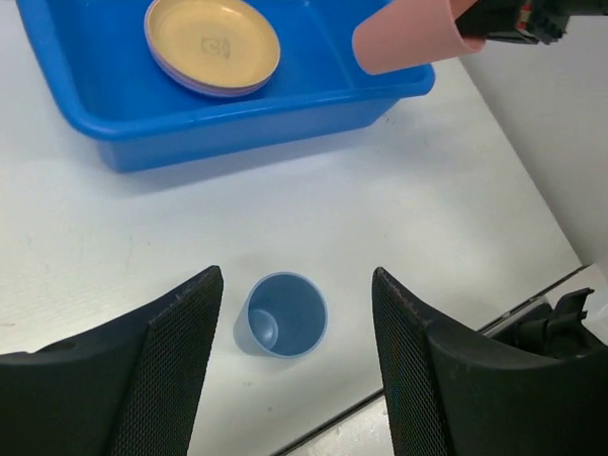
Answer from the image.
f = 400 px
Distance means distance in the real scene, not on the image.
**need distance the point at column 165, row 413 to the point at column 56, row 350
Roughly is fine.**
29 millimeters

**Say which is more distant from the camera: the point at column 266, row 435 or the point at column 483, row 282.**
the point at column 483, row 282

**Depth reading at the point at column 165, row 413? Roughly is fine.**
91 millimeters

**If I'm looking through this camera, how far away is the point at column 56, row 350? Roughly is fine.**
77 millimeters

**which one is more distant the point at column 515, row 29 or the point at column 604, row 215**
the point at column 604, row 215

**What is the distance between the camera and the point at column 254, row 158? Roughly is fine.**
603 millimeters

